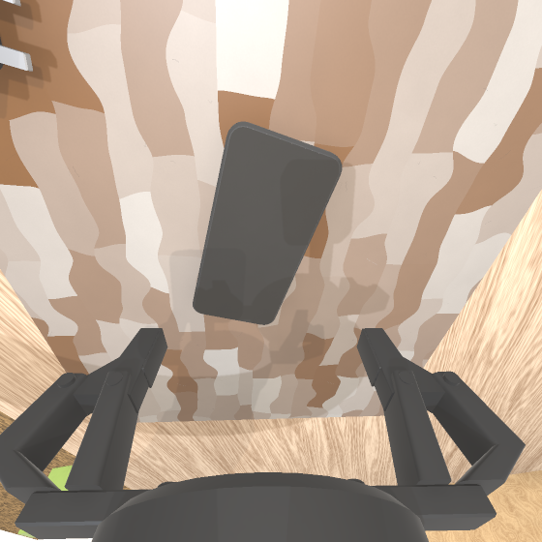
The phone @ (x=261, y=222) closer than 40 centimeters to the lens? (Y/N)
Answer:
Y
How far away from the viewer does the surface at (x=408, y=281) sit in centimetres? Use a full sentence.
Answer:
Relative to the camera, the surface at (x=408, y=281) sits at a depth of 21.2 centimeters.
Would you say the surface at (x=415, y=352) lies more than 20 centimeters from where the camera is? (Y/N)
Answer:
Y
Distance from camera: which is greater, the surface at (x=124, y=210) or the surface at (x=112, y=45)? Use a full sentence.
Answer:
Of the surface at (x=124, y=210) and the surface at (x=112, y=45), the one with the larger depth is the surface at (x=124, y=210).
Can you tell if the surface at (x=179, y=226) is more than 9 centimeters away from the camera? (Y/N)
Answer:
Y
